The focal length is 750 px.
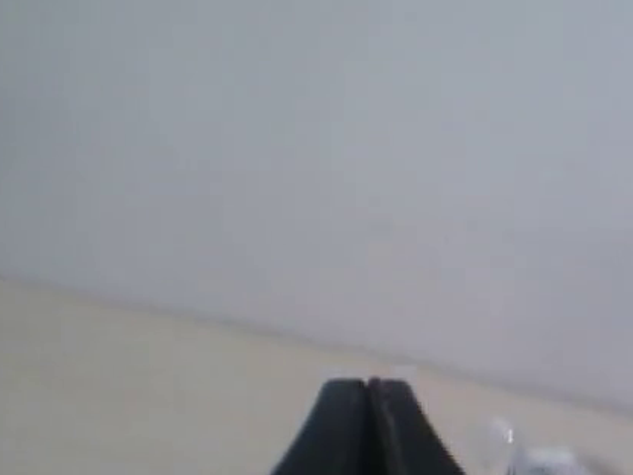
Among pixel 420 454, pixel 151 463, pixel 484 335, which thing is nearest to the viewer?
pixel 420 454

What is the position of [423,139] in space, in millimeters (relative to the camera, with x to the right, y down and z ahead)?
(94, -87, 654)

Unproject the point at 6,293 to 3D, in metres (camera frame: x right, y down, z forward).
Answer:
(-0.264, 0.048, 0.666)

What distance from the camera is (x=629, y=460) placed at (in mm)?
665

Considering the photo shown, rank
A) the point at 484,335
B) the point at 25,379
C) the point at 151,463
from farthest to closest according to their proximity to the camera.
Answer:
the point at 484,335 > the point at 25,379 > the point at 151,463

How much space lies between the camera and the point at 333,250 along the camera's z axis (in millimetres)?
690

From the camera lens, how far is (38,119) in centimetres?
63.7

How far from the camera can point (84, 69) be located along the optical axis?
62.3 centimetres

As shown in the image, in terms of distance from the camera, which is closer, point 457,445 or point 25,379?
point 25,379

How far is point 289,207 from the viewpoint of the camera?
0.673 m

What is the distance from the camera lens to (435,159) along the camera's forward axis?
66.0cm

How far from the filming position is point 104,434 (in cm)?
51.5

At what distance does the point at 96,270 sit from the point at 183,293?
3.08 inches

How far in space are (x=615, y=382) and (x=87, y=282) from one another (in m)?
0.525

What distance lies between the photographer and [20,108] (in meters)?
0.634

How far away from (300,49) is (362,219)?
161mm

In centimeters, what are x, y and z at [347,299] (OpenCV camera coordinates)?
(3.0, 5.8, 70.8)

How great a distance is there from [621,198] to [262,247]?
13.17 inches

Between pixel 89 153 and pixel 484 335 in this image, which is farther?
pixel 484 335

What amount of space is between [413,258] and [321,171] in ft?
0.396

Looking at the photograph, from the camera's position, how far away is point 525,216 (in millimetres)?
684

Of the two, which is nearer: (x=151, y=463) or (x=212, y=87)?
(x=151, y=463)

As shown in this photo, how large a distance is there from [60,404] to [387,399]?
47.6cm
